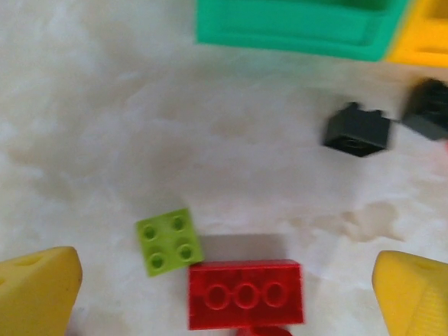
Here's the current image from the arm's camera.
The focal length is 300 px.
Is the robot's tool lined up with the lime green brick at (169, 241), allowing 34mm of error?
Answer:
Nope
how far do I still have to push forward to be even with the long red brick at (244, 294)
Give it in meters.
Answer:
0.046m
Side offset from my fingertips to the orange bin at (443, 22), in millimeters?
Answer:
Right 128mm
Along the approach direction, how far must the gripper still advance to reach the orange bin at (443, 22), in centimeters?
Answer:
12.5cm
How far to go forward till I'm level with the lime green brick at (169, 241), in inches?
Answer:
2.4in
